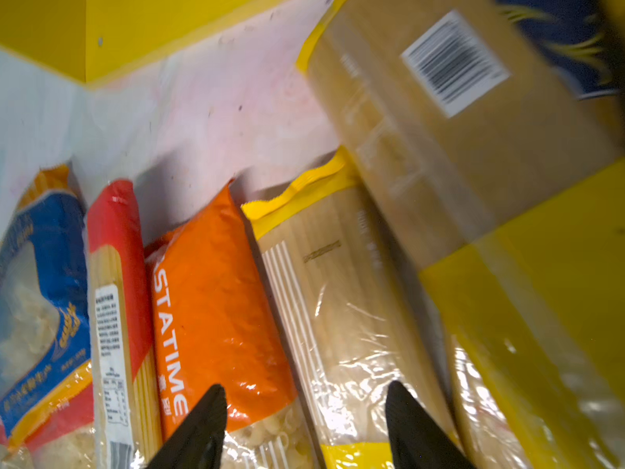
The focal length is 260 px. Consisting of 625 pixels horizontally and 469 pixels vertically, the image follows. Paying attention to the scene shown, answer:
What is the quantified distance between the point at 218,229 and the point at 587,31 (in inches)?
7.84

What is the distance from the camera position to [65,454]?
0.242 m

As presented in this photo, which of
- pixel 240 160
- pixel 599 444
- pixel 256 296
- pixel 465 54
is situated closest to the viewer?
pixel 599 444

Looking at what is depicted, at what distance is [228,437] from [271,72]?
0.244 metres

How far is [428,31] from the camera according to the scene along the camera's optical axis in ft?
0.416

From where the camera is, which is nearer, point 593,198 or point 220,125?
point 593,198

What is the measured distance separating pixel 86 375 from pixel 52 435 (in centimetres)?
8.2

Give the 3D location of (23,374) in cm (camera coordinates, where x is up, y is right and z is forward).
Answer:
(-13.6, -30.2, 25.8)

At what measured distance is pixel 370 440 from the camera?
0.459 feet

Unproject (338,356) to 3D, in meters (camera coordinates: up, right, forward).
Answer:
(-0.066, 0.014, 0.151)

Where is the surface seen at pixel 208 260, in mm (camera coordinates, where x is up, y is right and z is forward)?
(-18, -74, 183)

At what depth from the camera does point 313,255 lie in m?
0.161

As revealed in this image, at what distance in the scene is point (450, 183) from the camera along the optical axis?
0.120 m

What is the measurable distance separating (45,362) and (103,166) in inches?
8.01

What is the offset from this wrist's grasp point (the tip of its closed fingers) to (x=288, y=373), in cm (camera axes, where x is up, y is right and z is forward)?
(-3.6, -1.2, 8.7)

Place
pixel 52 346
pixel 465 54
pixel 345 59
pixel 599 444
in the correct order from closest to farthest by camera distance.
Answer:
1. pixel 599 444
2. pixel 465 54
3. pixel 345 59
4. pixel 52 346

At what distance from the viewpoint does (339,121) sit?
0.151m

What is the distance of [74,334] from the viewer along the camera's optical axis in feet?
0.805

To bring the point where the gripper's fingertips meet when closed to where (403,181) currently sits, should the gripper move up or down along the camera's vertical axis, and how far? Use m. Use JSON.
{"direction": "up", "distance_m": 0.077}

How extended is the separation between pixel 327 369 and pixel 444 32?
0.553 feet

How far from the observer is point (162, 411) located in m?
0.188

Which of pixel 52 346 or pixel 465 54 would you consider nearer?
pixel 465 54

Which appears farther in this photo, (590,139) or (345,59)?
(345,59)

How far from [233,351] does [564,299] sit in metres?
0.164

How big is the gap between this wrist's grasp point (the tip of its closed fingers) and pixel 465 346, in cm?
7.7

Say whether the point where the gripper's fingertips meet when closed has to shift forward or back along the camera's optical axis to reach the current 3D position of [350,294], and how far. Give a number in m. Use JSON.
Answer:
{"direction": "forward", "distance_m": 0.058}

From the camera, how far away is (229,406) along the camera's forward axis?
0.162 meters
